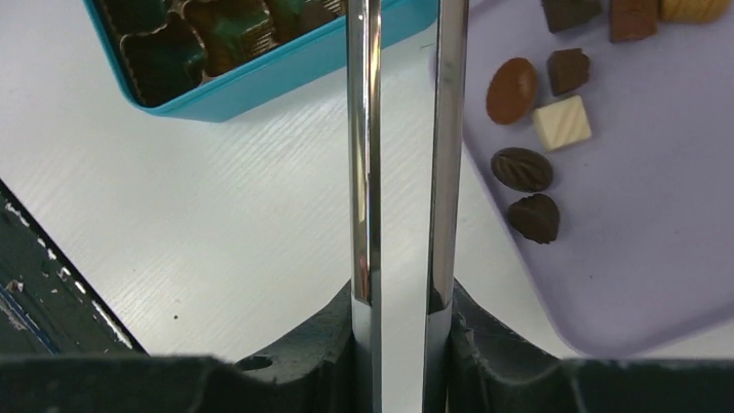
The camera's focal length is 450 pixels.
Is the horizontal gap from the flat lilac plastic tray at (691, 205) to the left edge bigger than half the image width?
Answer:
yes
If the small bite-sized chocolates at (561, 122) were knocked straight sideways toward the closer of the photo's left and right edges, which edge would it head for, right or left?
Answer:
right
